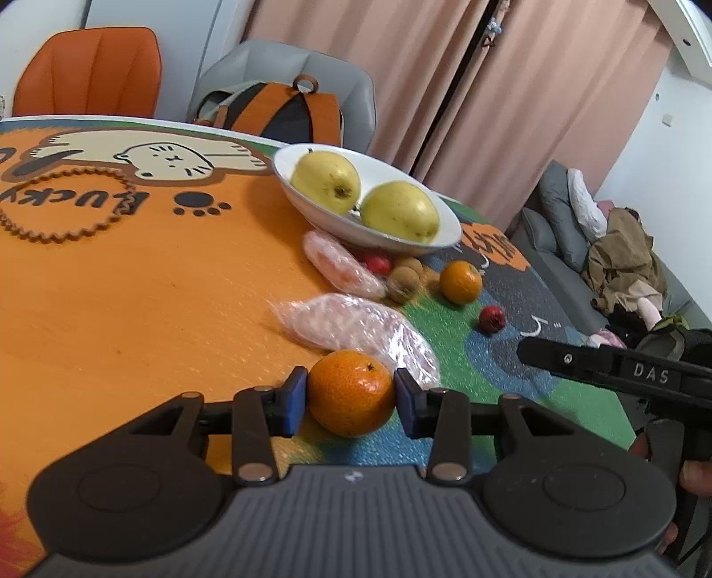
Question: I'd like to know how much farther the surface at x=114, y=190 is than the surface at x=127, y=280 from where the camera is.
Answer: 5.8 cm farther.

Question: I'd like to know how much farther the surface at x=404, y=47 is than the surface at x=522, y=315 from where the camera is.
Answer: 83.0 cm farther.

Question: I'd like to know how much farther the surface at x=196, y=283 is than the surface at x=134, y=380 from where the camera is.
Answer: 6.1 cm farther.

